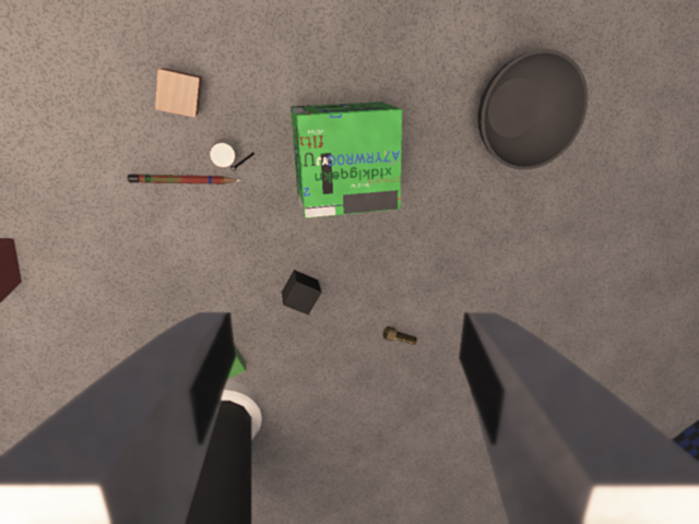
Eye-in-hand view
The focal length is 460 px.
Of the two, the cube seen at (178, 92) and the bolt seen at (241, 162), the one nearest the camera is the cube.
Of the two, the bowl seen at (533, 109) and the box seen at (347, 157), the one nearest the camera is the box.
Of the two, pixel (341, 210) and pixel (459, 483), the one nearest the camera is pixel (341, 210).
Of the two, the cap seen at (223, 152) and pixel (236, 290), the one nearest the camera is the cap seen at (223, 152).
